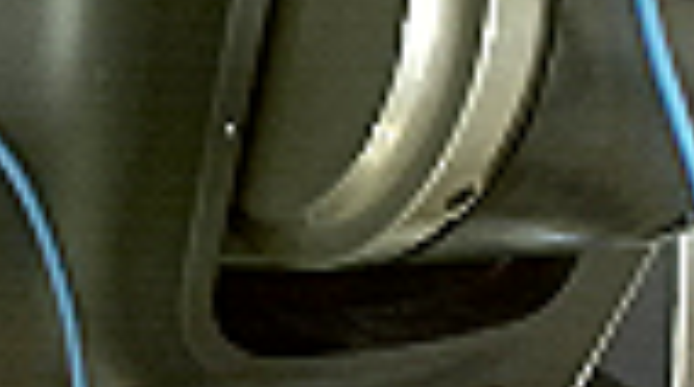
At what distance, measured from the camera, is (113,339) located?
18.9 cm

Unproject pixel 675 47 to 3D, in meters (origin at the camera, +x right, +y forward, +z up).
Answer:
(0.084, 0.182, 0.037)

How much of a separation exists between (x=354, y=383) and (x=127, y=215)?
0.131 m

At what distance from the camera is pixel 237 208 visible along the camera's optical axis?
0.594ft

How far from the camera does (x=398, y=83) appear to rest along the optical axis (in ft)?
0.462

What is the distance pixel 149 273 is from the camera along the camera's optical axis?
0.595ft

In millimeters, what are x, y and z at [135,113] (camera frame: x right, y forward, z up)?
(-57, 174, 22)

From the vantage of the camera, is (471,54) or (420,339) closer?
(471,54)

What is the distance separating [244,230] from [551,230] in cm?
8.6

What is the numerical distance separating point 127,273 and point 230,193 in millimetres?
38

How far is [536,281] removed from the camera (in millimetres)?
311

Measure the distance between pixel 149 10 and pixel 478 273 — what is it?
207mm

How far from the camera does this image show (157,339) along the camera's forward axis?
0.195 m

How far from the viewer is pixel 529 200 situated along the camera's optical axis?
0.170 metres

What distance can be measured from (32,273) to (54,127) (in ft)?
0.134

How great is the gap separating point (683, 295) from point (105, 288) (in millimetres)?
1357

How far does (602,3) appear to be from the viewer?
15.6 centimetres

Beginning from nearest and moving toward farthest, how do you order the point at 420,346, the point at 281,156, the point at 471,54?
the point at 471,54 → the point at 281,156 → the point at 420,346

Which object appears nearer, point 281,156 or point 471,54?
point 471,54

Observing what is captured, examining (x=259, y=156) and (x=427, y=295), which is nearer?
(x=259, y=156)

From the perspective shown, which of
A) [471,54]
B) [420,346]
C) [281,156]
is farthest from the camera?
[420,346]

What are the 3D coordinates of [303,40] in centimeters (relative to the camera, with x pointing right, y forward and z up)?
(-1.1, 16.2, 3.7)

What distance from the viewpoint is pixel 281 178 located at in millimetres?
167
